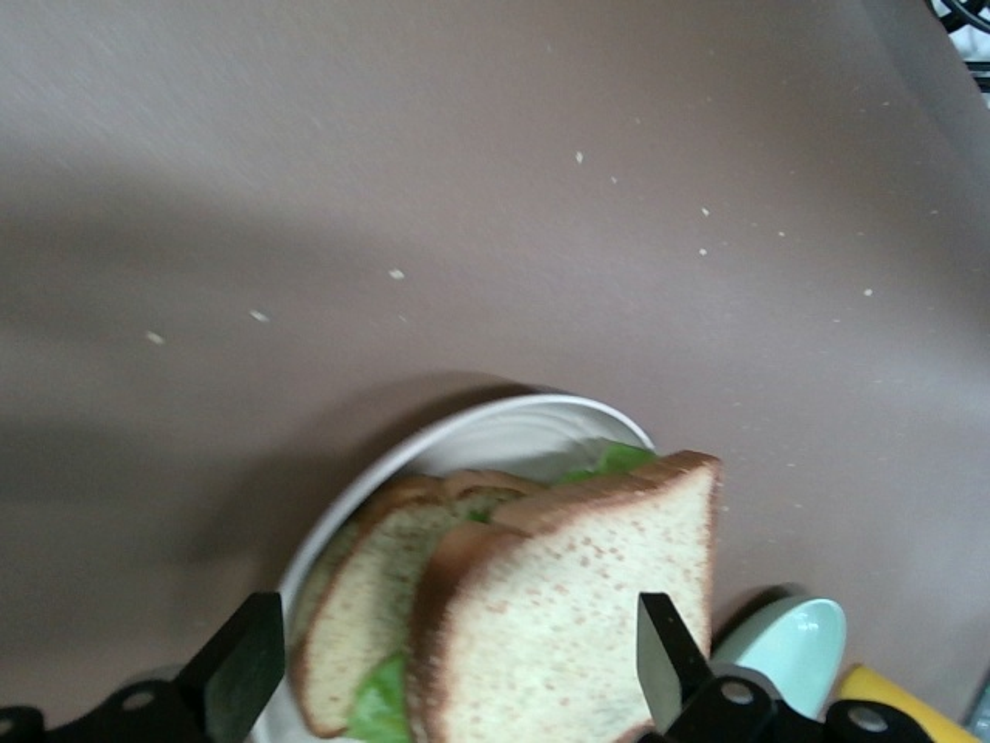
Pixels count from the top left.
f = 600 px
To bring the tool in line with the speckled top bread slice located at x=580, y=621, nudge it right.
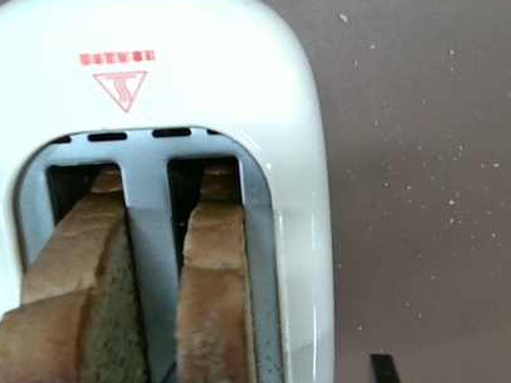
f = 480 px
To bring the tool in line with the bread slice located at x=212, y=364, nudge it left.
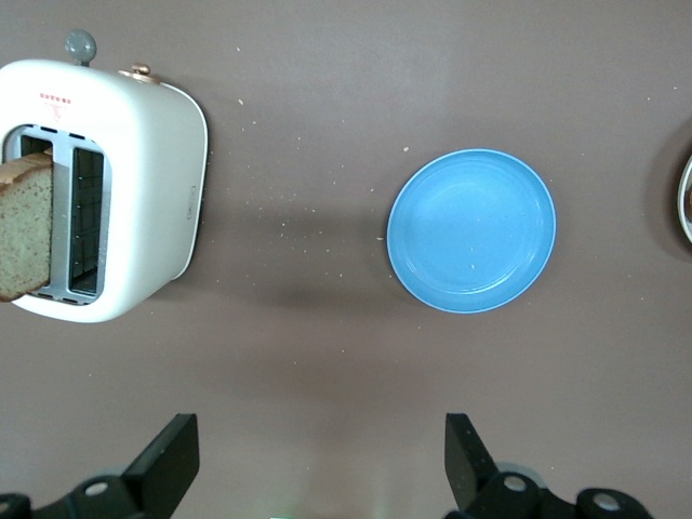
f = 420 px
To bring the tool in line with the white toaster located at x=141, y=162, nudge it left.
